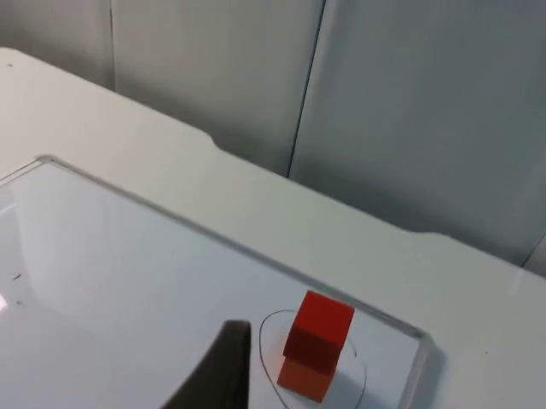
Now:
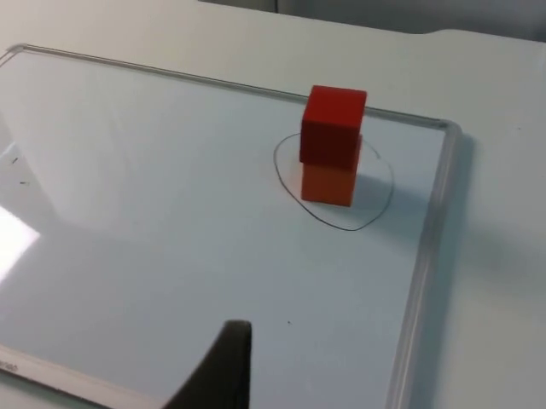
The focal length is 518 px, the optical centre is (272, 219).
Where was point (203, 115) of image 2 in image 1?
[202, 270]
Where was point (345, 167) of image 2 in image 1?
[324, 371]
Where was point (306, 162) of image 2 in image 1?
[289, 357]
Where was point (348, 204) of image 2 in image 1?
[319, 401]
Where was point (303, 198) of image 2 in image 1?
[279, 383]
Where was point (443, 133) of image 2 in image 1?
[417, 342]
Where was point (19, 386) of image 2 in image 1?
out of view
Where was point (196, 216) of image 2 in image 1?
[172, 380]
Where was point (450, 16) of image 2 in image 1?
[442, 220]
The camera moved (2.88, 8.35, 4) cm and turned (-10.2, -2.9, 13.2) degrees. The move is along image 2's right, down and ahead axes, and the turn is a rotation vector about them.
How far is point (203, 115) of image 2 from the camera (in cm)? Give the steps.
Same point in image 1: (202, 270)
Lens distortion: small
With the camera's turn undone = (202, 270) rotated by (10.2, 2.9, -13.2) degrees = (231, 190)
Disparity in y = 190 - 115 = 75 px
Pixels from centre = 190 - 219 = -29 px
Depth = (focal length * move down - pixels from centre * move ahead) / disparity = (518 * 8.35 - (-29) * 4) / 75 = (4325.3 - (-116)) / 75 = 4441.3 / 75 = 59.2 cm
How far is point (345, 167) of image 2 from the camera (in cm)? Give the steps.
Same point in image 1: (324, 371)
Lens distortion: small
With the camera's turn undone = (324, 371) rotated by (10.2, 2.9, -13.2) degrees = (371, 258)
Disparity in y = 258 - 167 = 91 px
Pixels from centre = 258 - 219 = 39 px
Depth = (focal length * move down - pixels from centre * move ahead) / disparity = (518 * 8.35 - 39 * 4) / 91 = (4325.3 - 156) / 91 = 4169.3 / 91 = 45.8 cm
